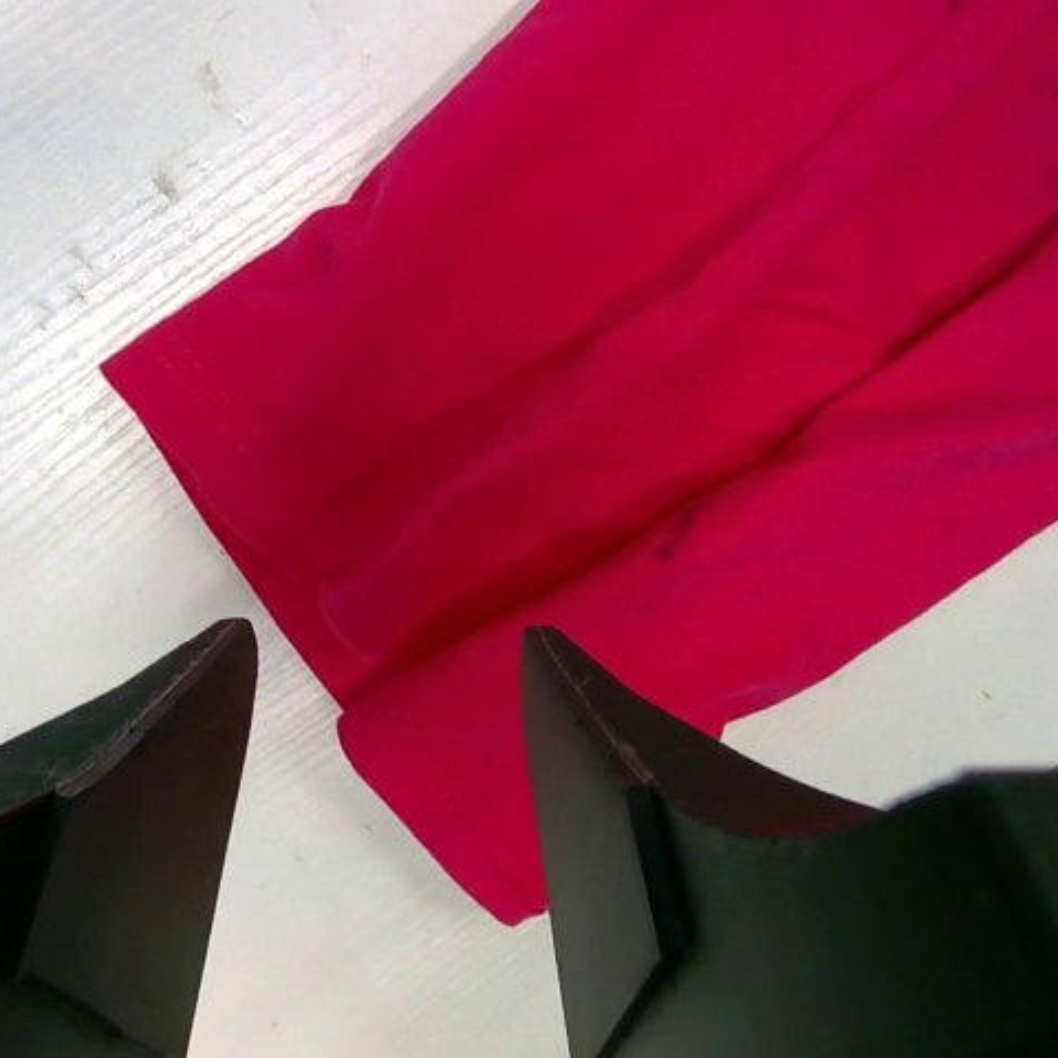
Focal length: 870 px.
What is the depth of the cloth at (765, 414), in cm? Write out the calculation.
True span ≈ 21.1 cm
Edge pixels: (494, 52), (915, 615)
Span in pixels = √((915 − 494)² + (615 − 52)²) = 703 px
Distance = focal length × true span ÷ span in pixels = 870 × 21.1 ÷ 703 = 26.1 cm
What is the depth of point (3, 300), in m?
0.232
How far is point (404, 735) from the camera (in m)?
0.261
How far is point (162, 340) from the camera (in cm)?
23.3
